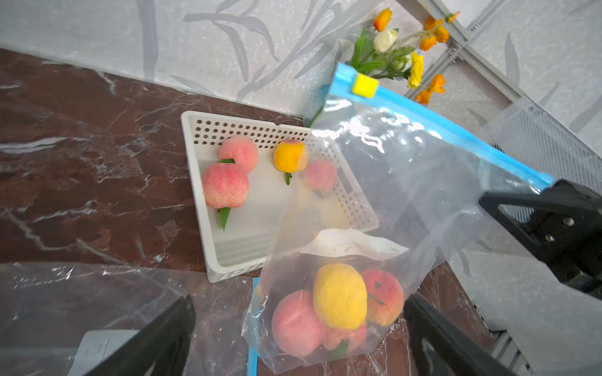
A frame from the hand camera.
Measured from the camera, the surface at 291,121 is 64.0 centimetres away.
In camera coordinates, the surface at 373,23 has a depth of 52.2 centimetres.
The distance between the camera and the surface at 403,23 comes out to 58.4 centimetres.
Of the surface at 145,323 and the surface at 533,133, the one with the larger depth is the surface at 533,133.
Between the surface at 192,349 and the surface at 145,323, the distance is 6.2 centimetres.
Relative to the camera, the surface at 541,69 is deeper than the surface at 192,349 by 29.9 centimetres.
